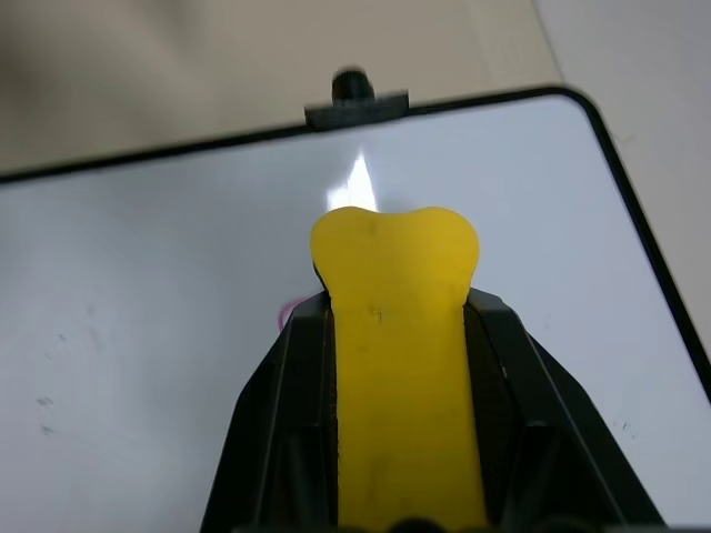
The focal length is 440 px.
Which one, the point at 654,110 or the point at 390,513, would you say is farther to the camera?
the point at 654,110

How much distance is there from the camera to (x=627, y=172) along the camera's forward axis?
0.463 ft

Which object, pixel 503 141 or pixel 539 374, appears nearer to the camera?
pixel 539 374

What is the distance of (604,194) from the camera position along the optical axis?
5.05 inches

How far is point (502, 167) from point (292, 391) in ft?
0.33

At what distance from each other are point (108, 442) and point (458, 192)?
0.384 feet

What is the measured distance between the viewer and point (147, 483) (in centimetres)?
10.8

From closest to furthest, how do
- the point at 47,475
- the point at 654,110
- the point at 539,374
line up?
the point at 539,374 < the point at 47,475 < the point at 654,110

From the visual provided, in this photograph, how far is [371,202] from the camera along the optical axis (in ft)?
0.43

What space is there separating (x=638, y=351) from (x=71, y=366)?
151 mm

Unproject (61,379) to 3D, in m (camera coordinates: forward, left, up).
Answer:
(0.115, 0.076, -0.030)

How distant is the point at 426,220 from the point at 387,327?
0.03 metres

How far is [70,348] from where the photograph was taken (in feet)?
0.38

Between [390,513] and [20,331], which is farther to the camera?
[20,331]

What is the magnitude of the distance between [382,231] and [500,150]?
62 millimetres

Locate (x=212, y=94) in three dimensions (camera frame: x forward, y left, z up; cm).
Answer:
(15.7, 4.9, 6.2)

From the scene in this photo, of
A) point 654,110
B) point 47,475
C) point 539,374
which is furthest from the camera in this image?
point 654,110

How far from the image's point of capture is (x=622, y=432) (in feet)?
0.36

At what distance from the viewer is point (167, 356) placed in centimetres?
11.6

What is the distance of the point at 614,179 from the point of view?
0.13 metres

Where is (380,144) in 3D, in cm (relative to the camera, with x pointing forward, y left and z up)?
(13.5, -0.9, 3.7)

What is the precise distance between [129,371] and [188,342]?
1.7 cm

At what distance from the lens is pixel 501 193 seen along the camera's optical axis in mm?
130
